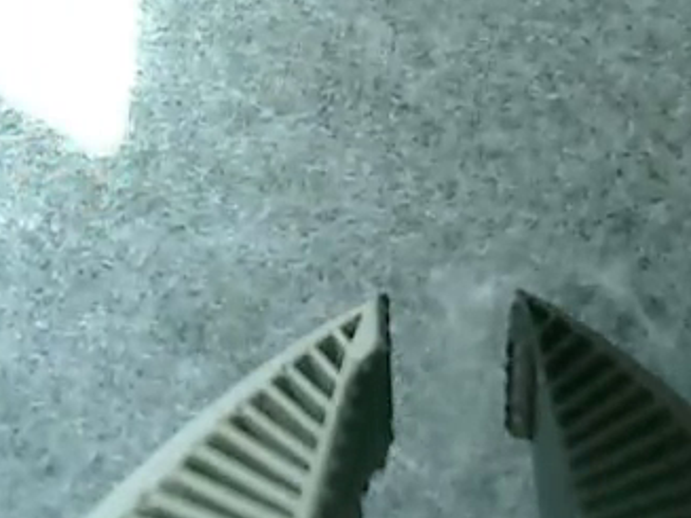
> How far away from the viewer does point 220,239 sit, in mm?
That's 195 mm.
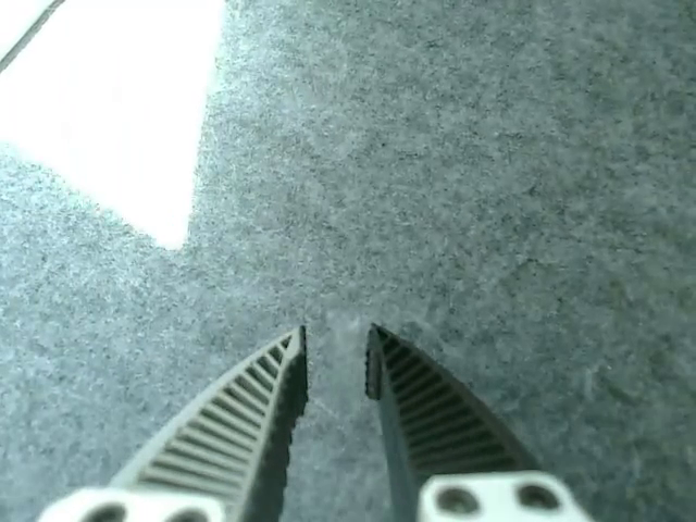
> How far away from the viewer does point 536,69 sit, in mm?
That's 220 mm.
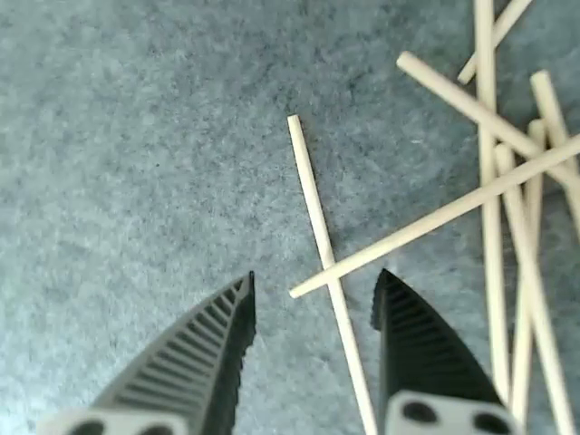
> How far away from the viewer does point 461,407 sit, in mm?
That's 75 mm.
